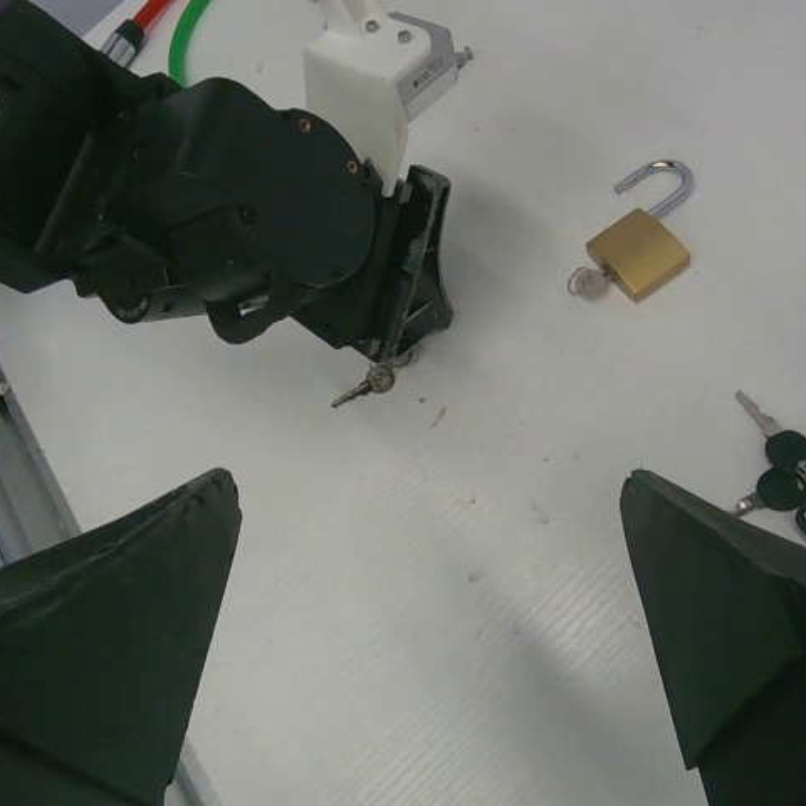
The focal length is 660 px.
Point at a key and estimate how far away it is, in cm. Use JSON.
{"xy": [791, 452], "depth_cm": 32.4}
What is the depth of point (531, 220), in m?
0.429
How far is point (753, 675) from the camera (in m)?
0.090
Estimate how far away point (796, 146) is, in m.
0.392
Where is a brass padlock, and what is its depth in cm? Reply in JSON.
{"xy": [638, 256], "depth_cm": 37.9}
